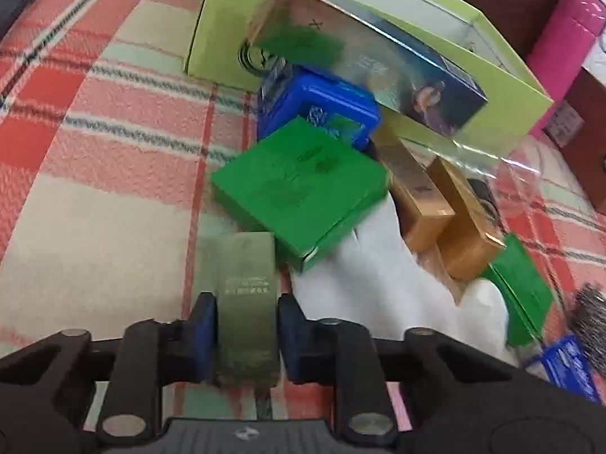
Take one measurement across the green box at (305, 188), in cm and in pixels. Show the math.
Real size ≈ 6.0 cm
Edges: (261, 141), (347, 234)
Size in the image = √((347 − 261)² + (234 − 141)²) = 127 px
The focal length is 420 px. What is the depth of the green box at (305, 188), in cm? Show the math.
Distance = focal length × real size / size in the image = 420 × 6.0 / 127 = 19.8 cm
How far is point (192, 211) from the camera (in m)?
0.20
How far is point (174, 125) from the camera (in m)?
0.23
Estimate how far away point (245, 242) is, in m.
0.15
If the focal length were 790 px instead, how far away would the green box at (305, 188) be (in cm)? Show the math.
Distance = focal length × real size / size in the image = 790 × 6.0 / 127 = 37.3 cm
